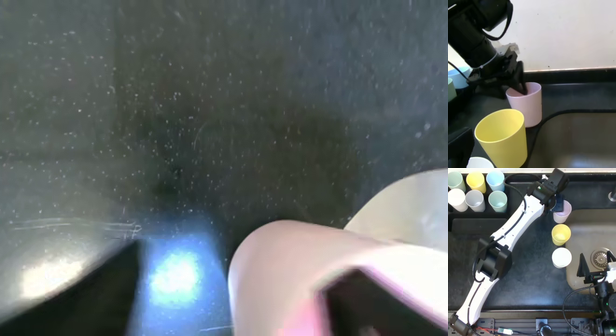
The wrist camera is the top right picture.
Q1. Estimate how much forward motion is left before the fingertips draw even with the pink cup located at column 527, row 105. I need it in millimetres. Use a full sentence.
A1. Looking down the gripper's axis, the fingertips are behind the pink cup located at column 527, row 105 by 178 mm.

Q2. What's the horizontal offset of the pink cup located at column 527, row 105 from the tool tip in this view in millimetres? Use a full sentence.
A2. Lining my fingers up with the pink cup located at column 527, row 105 takes a sideways move of 43 mm left.

